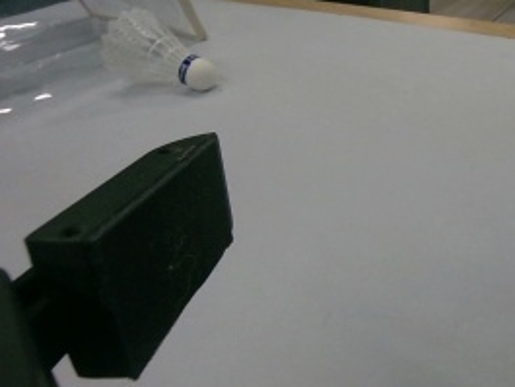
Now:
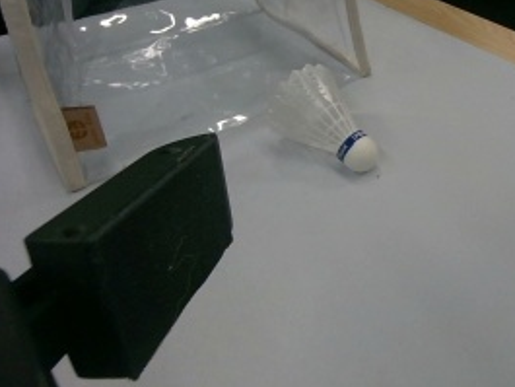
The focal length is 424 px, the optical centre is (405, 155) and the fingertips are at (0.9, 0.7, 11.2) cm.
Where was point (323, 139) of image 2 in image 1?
[164, 70]
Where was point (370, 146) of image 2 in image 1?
[208, 65]
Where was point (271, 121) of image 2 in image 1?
[113, 76]
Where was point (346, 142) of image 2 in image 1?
[184, 63]
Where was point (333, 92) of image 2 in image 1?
[164, 29]
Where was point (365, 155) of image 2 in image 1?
[204, 70]
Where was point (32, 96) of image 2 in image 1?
out of view
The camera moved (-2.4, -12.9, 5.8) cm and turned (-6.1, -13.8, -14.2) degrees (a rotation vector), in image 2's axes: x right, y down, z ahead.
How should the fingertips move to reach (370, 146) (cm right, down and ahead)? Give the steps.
In image 1: (208, 65)
Lens distortion: small
With the camera's turn undone = (208, 65) rotated by (6.1, 13.8, 14.2) degrees = (348, -7)
Parallax in y = -7 - 146 = -153 px
Pixels from centre = -7 - 155 = -162 px
Depth = (focal length · move down - pixels from centre · move ahead) / parallax = (424 · (-12.9) - (-162) · 5.8) / (-153) = (-5469.6 - (-939.6)) / (-153) = -4530 / (-153) = 29.6 cm
Right of the camera = (x - centre x) · depth / focal length = (370 - 405) · 29.6 / 424 = -2.4 cm
Down from the camera = (y - centre y) · depth / focal length = (146 - 155) · 29.6 / 424 = -0.6 cm
Offset = (right, down, depth) - fingertips = (-2.4, -0.6, 29.6) - (0.9, 0.7, 11.2) = (-3.3, -1.3, 18.4) cm
Is that point where the fingertips would close? no
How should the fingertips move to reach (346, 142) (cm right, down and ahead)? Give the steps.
In image 1: (184, 63)
Lens distortion: small
With the camera's turn undone = (184, 63) rotated by (6.1, 13.8, 14.2) degrees = (328, -13)
Parallax in y = -13 - 142 = -155 px
Pixels from centre = -13 - 155 = -168 px
Depth = (focal length · move down - pixels from centre · move ahead) / parallax = (424 · (-12.9) - (-168) · 5.8) / (-155) = (-5469.6 - (-974.4)) / (-155) = -4495.2 / (-155) = 29.0 cm
Right of the camera = (x - centre x) · depth / focal length = (346 - 405) · 29.0 / 424 = -4.0 cm
Down from the camera = (y - centre y) · depth / focal length = (142 - 155) · 29.0 / 424 = -0.9 cm
Offset = (right, down, depth) - fingertips = (-4.0, -0.9, 29.0) - (0.9, 0.7, 11.2) = (-4.9, -1.6, 17.8) cm
Is that point where the fingertips would close? no
